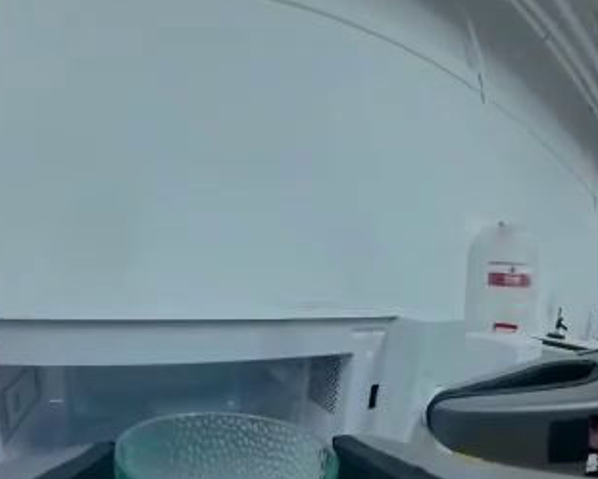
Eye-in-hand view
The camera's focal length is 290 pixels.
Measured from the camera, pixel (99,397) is 32.3 cm away.
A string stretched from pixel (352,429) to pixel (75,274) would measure 78.3 cm.
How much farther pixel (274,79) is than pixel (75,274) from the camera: 36.2 cm.
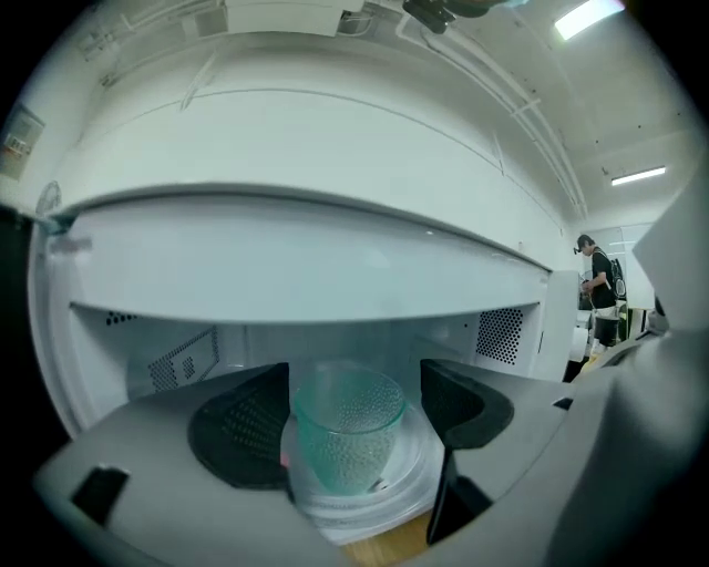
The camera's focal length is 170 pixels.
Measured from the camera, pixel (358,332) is 33.2 cm away.
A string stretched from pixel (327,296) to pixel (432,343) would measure 23.9 cm.
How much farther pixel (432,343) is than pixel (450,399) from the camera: 17.3 cm.
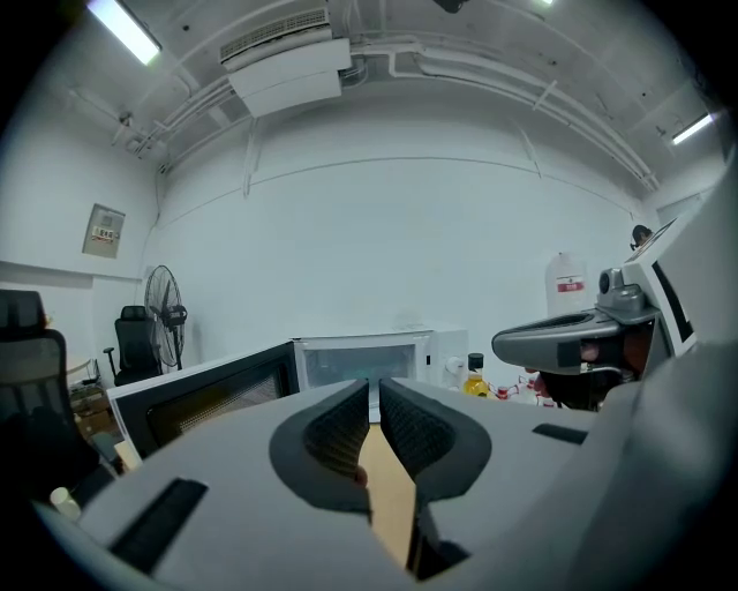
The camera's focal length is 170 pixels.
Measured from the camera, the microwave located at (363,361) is 66.1 cm away.
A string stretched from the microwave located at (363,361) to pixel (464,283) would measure 80.3 cm.
